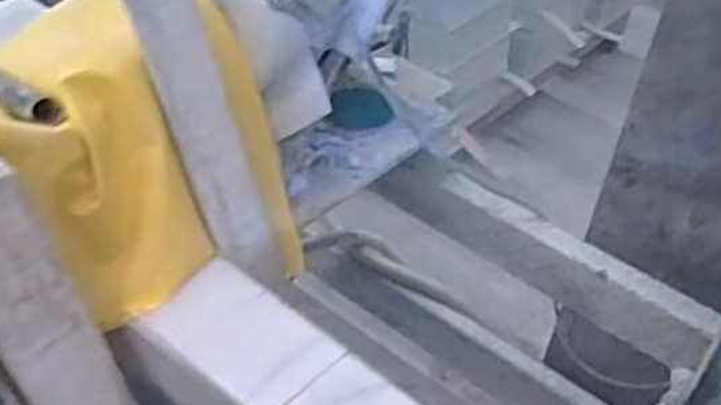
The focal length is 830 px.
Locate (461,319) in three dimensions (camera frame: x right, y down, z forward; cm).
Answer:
(19.3, 22.4, 157.1)

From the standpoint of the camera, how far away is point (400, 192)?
4.978 feet

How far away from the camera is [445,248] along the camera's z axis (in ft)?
6.192

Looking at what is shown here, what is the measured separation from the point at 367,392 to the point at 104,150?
29.8 centimetres

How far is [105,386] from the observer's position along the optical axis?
2.299ft

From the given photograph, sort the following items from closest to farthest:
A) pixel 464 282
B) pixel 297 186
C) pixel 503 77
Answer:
1. pixel 297 186
2. pixel 464 282
3. pixel 503 77

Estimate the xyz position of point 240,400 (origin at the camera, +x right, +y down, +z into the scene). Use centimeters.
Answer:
(-9.8, 16.1, 67.5)

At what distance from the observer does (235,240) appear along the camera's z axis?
0.802 metres

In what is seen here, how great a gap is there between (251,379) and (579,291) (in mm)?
743

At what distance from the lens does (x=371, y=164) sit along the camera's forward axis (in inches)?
40.07

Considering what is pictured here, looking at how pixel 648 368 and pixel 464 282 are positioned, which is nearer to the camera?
pixel 648 368

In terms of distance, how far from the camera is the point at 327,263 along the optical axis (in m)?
1.763

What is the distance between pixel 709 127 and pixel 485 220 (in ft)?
1.250

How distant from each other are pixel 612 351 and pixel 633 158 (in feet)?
1.336

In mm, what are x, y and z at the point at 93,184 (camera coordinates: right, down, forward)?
(-223, -15, 699)

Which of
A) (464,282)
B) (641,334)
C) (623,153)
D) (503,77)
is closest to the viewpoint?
(641,334)

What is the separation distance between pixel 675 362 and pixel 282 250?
2.247ft

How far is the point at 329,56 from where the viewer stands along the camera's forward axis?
892 mm

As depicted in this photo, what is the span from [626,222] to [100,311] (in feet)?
3.311

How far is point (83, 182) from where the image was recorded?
695 mm

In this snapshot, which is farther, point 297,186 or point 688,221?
point 688,221

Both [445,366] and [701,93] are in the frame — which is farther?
[445,366]

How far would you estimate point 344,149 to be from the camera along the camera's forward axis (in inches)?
39.30
